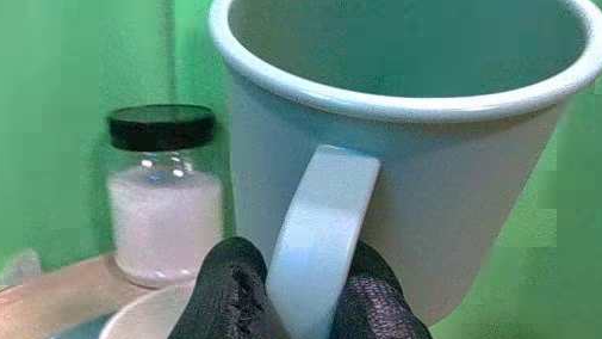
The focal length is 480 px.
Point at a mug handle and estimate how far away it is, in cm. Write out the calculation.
Location: (308, 256)
Endpoints: (275, 243), (348, 266)
Apparent size = √((348 − 275)² + (266 − 243)²) = 77 px
Physical size ≈ 1.2 cm
Distance = focal length × physical size / apparent size = 480 × 1.2 / 77 = 7.5 cm
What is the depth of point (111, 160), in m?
0.481
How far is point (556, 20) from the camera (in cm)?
10.9
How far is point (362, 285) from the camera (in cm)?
7.2
